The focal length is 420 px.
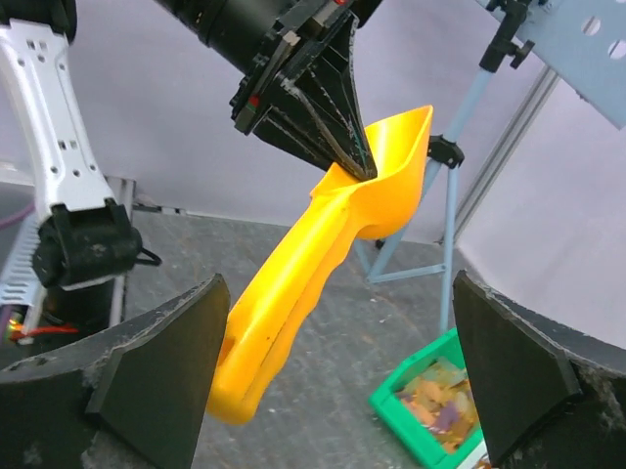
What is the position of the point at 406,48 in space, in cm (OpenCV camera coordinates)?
(16.3, -32.3, 72.0)

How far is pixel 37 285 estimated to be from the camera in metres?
0.525

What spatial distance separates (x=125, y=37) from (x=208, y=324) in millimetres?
621

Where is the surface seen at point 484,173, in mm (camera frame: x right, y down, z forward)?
(398, -141, 950)

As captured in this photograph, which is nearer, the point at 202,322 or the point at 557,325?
the point at 557,325

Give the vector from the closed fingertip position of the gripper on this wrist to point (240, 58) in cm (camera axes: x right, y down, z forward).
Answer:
(-5.4, -12.5, 11.2)

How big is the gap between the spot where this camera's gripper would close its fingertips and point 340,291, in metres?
0.565

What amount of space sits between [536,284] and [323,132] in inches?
29.02

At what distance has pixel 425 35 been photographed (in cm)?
71.3

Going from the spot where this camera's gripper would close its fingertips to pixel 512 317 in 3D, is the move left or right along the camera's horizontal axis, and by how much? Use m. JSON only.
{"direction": "right", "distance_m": 0.039}

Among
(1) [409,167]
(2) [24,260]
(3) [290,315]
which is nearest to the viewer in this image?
(3) [290,315]

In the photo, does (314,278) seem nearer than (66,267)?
Yes

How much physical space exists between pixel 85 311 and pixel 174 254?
18.2cm

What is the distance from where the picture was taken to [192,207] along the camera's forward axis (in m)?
0.822

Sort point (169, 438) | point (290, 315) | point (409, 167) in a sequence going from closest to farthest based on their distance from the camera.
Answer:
point (169, 438), point (290, 315), point (409, 167)

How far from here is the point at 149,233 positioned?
670 mm

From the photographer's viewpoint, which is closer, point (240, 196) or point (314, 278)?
point (314, 278)

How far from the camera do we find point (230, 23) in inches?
9.80

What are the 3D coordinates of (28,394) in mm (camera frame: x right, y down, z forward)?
(-38, 21, 59)

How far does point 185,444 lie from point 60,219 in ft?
1.193

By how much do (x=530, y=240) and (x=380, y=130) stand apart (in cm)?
69.7

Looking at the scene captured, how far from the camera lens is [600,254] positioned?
70.7 centimetres

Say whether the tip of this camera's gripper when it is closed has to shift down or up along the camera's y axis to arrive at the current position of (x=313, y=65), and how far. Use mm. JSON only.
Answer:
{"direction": "up", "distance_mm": 119}

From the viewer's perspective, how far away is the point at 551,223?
0.804 meters

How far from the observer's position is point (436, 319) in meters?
0.735

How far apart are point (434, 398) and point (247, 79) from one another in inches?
18.80

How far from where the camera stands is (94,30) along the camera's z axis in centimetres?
60.4
